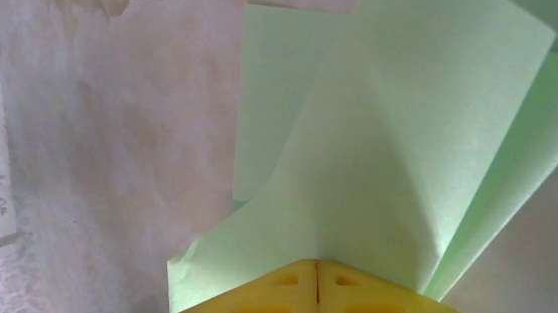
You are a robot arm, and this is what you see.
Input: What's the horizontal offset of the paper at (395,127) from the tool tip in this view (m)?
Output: right: 0.015 metres
